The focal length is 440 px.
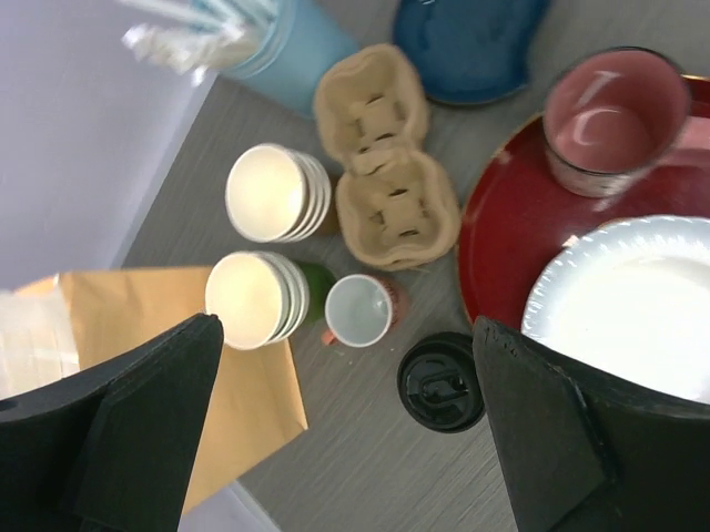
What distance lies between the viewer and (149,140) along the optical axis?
2.047ft

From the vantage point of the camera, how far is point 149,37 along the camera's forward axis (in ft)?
1.081

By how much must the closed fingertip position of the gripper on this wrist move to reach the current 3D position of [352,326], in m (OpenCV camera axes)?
(0.000, 0.040, 0.285)

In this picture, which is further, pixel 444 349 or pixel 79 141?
pixel 79 141

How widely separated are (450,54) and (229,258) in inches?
11.70

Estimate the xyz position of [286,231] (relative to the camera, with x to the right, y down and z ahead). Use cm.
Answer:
(-6.2, -3.3, 38.8)

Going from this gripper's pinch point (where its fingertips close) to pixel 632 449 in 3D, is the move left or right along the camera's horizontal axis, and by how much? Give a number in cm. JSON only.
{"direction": "right", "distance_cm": 4.6}

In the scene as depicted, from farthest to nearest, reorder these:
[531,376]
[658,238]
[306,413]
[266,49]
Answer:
[306,413] → [266,49] → [658,238] → [531,376]

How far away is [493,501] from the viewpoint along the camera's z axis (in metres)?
0.447

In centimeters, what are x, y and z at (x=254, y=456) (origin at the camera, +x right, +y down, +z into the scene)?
(-10.5, 19.4, 44.8)

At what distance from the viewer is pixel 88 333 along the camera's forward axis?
32.1cm

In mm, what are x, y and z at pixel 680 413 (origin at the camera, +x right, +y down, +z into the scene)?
(48, 21, 64)

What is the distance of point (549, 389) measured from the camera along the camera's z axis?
3.66 inches

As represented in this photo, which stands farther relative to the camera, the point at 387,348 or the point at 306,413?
the point at 306,413

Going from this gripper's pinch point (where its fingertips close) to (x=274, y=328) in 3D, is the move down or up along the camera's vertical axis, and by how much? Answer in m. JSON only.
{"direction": "down", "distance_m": 0.035}

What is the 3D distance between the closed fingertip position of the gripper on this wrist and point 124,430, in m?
0.078

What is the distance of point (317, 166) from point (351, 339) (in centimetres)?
17.1

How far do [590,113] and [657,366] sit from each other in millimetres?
228

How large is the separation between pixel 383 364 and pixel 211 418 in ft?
0.628

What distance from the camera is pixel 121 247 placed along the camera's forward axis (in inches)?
27.32

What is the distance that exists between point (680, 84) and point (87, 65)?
1.908 ft

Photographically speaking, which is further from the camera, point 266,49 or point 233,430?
point 233,430

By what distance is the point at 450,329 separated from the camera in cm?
46.2

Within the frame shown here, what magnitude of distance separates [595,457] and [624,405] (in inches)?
0.46

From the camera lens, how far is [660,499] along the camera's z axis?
2.48 inches

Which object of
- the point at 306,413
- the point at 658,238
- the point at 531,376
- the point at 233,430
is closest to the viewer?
the point at 531,376

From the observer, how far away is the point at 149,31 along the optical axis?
33.1 centimetres
